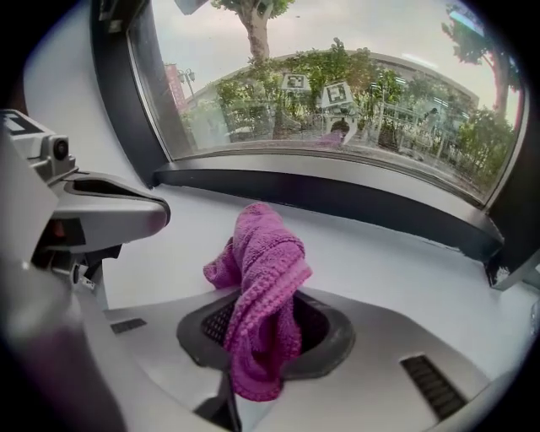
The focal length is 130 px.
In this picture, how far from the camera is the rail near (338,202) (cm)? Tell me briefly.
Somewhere near 13.6 cm.
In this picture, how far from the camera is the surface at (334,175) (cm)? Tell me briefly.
Somewhere near 12.7 cm.
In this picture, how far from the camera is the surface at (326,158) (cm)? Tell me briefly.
Somewhere near 16.4 cm.
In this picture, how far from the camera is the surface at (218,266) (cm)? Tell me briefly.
Somewhere near 11.3 cm.
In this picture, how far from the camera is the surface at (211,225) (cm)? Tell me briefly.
Somewhere near 18.4 cm.
